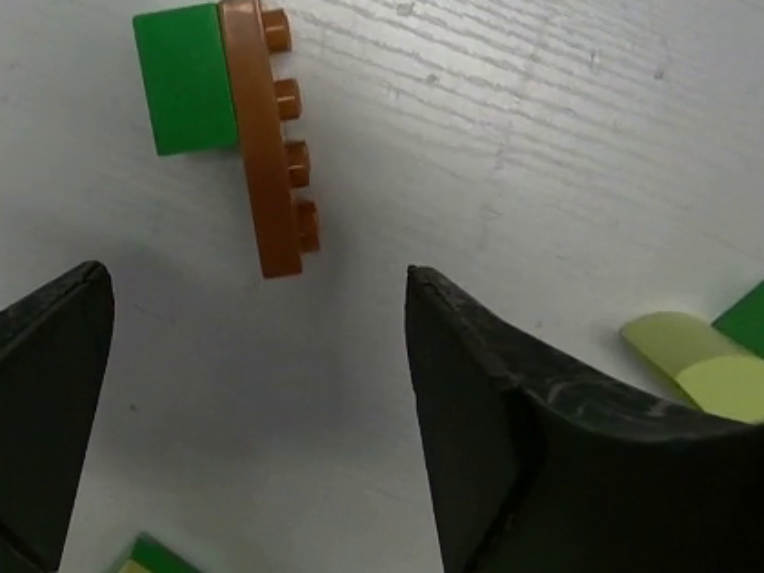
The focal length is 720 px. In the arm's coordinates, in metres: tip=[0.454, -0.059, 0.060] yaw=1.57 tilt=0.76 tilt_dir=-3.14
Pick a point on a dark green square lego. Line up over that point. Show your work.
Dark green square lego: pixel (179, 40)
Where the gripper would land: (259, 260)
Gap right in the image ≈ -0.017 m
Gap up in the image ≈ 0.051 m
Image right, in the arm's axes = (cos(yaw), sin(yaw)) = (cos(1.57), sin(1.57)) = (0.001, 1.000)
Image up, in the arm's axes = (-sin(yaw), cos(yaw)) = (-1.000, 0.001)
Move = gap right × image right + gap up × image up = -0.017 × (0.001, 1.000) + 0.051 × (-1.000, 0.001) = (-0.051, -0.017) m
New position = tip + move = (0.454, -0.059) + (-0.051, -0.017) = (0.403, -0.076) m
Distance to move = √((-0.051)² + (-0.017)²) = 0.054 m
Lined up already (within 0.02 m)? 0.054 ≥ 0.02, so no
